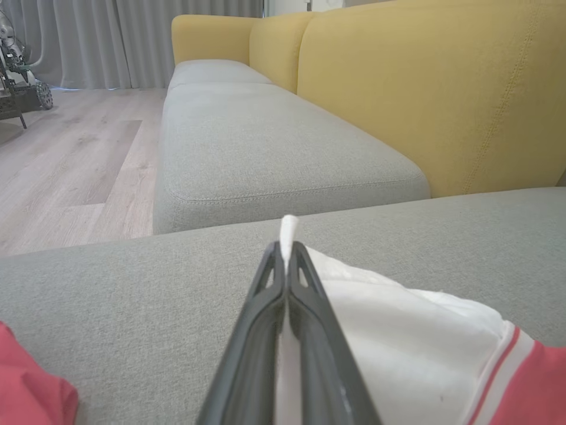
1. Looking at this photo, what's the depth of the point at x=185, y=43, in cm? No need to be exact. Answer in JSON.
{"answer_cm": 235}
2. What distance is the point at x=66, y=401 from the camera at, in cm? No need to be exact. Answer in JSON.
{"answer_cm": 15}
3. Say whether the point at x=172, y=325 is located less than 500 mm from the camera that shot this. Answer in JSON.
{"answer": true}
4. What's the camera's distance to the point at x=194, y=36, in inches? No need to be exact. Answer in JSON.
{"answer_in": 92}
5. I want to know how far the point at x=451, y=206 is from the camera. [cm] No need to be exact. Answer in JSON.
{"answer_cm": 39}
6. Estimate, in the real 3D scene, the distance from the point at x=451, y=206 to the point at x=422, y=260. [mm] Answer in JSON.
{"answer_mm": 159}
